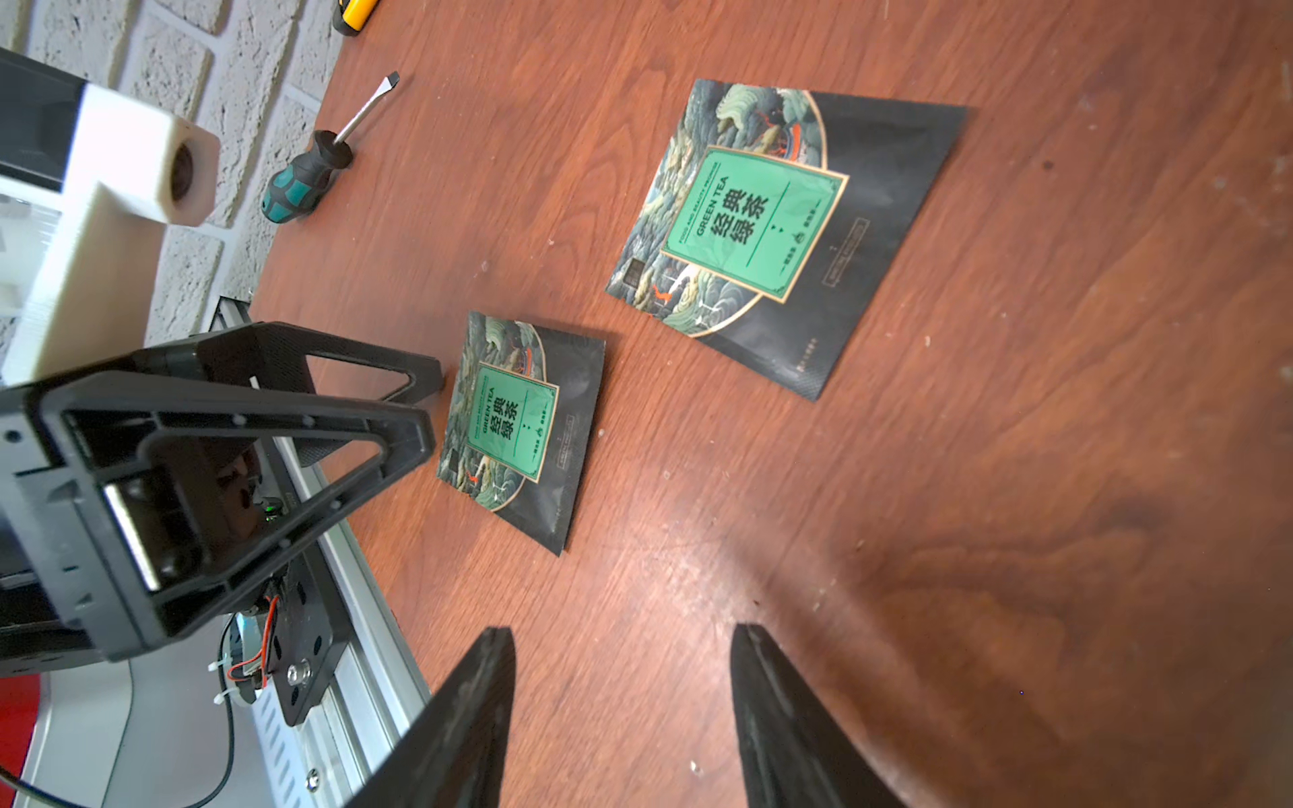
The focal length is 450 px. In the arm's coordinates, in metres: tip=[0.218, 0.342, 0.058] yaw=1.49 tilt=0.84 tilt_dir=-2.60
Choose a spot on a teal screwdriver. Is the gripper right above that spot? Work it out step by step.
Teal screwdriver: pixel (298, 186)
Where the gripper would land: (720, 604)
Offset right in the image ≈ -0.324 m
Offset up in the image ≈ 0.241 m
Image right, in the arm's axes = (cos(yaw), sin(yaw)) = (cos(1.49), sin(1.49)) = (0.081, 0.997)
Image up, in the arm's axes = (-sin(yaw), cos(yaw)) = (-0.997, 0.081)
Move = offset right · image right + offset up · image up = -0.324 · (0.081, 0.997) + 0.241 · (-0.997, 0.081) = (-0.267, -0.304) m
Goal = tip + move = (0.218, 0.342) + (-0.267, -0.304) = (-0.049, 0.038) m
Length of the move = √((-0.267)² + (-0.304)²) = 0.405 m
Lined up (within 0.02 m)? 0.405 ≥ 0.02, so no
